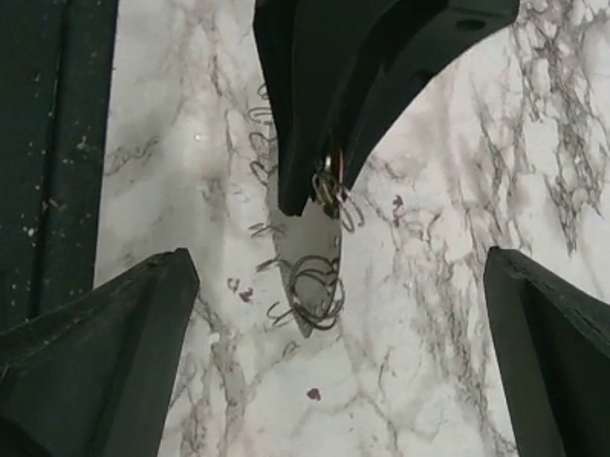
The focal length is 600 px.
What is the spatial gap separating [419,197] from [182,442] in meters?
0.236

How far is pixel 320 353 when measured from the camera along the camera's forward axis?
0.410 metres

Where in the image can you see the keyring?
(309,286)

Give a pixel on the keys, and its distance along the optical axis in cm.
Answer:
[329,182], 20.9 cm

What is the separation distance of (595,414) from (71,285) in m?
0.342

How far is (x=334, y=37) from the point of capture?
0.518 feet

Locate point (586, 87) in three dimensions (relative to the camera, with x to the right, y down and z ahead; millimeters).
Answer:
(271, -135, 546)

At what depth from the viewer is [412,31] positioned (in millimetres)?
157

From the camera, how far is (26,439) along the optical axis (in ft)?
0.269

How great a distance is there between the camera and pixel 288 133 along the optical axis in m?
0.218

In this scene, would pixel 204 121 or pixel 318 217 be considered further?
pixel 204 121

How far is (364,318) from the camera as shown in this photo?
425 mm

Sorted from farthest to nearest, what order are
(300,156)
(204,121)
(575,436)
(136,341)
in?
(204,121) → (300,156) → (136,341) → (575,436)

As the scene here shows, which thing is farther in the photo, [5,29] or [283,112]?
[5,29]

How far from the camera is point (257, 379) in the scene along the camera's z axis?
393 mm

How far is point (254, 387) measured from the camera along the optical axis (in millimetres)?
392

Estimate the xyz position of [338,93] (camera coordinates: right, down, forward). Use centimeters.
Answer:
(1.0, -4.1, 18.2)

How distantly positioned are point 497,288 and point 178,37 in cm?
34.3

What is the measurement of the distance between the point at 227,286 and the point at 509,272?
11.50 inches
